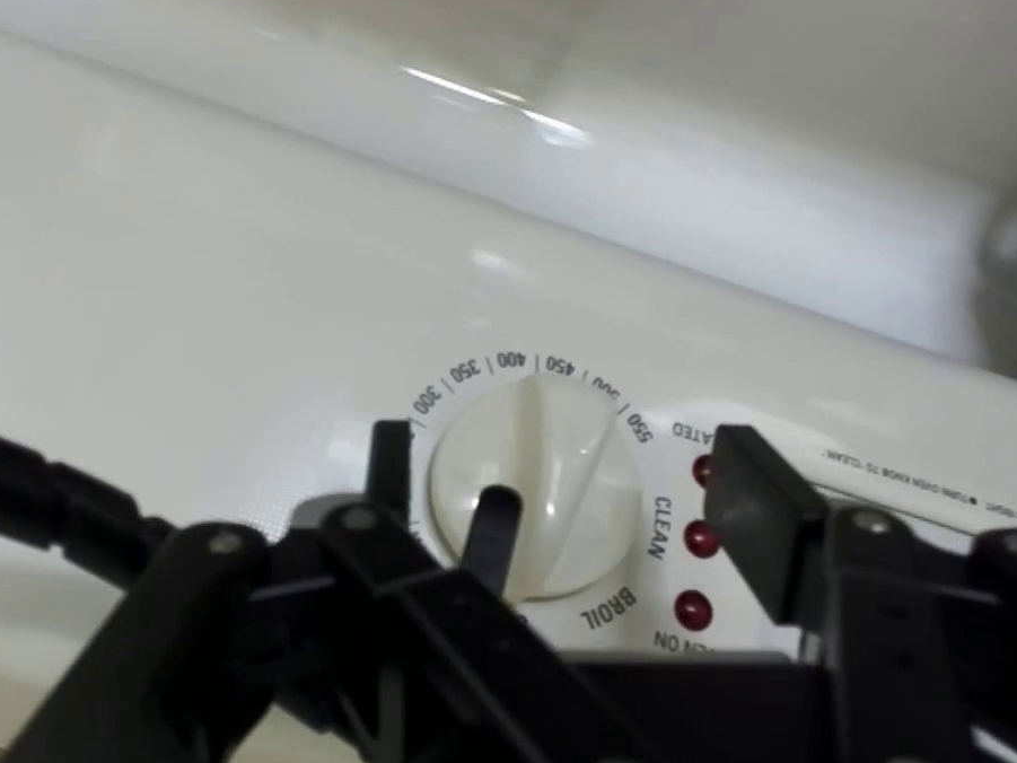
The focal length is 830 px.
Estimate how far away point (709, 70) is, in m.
0.328
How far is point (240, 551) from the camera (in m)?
0.113
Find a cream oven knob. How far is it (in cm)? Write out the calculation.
Pixel: (595, 488)
Endpoints: (498, 385), (565, 596)
Span in pixels = sqrt((565 - 498)^2 + (596 - 385)^2) = 221 px
Actual span ≈ 5.2 cm
Depth = focal length * actual span / span in pixels = 830 * 5.2 / 221 = 19.5 cm
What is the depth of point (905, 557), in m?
0.115
